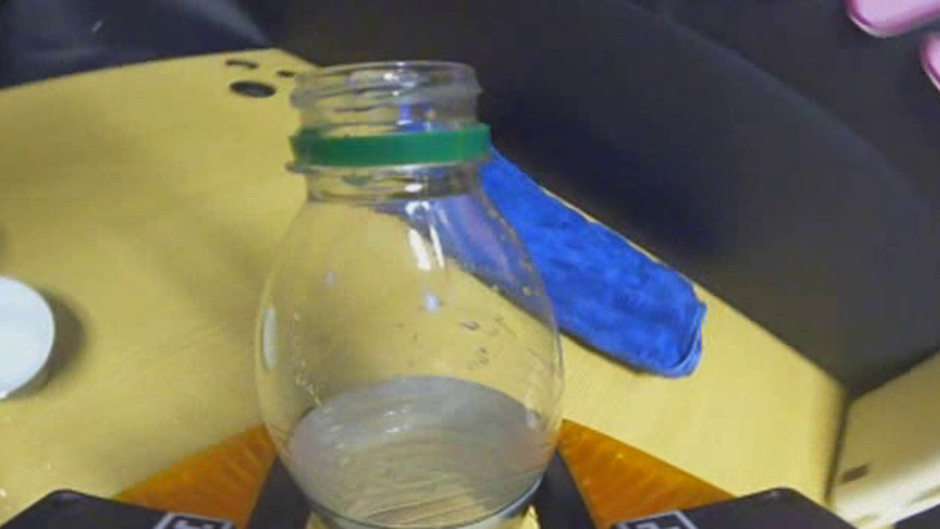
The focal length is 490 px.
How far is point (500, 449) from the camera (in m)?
0.096
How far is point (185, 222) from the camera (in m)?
0.287
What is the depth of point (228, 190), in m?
0.325
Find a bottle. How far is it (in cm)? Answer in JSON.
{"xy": [407, 347], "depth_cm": 8.9}
